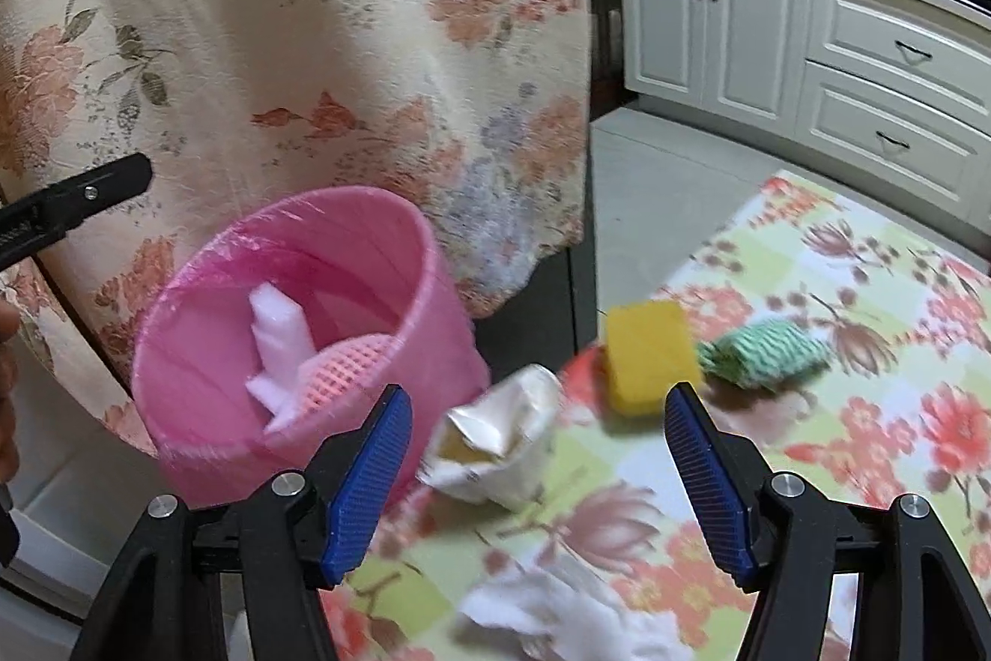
At a 2.9 centimetres opening, is the yellow sponge at 649,343 narrow enough for the gripper fingers?
A) No
B) Yes
Answer:
A)
With respect to the image's vertical axis, is the pink bin at 353,255 displaced down or up from the white tissue at 491,447?
A) down
B) up
Answer:
B)
Is the yellow sponge at 649,343 on the right-hand or left-hand side of the white tissue at 491,447 in this picture?
A) right
B) left
Answer:
A)
In comparison with the yellow sponge at 649,343, is the pink bin at 353,255 positioned left or right in the photo?
A) right
B) left
Answer:
B)
Judging by depth from the camera, is the white tissue at 491,447 closer or farther than the pink bin at 353,255?
A) farther
B) closer
Answer:
B)
Relative to where the yellow sponge at 649,343 is, is the pink bin at 353,255 farther from the lens or closer to it?
A) farther
B) closer
Answer:
A)
To reach the yellow sponge at 649,343 in this image, which way should the white tissue at 491,447 go vertically?
A) up
B) down
Answer:
A)
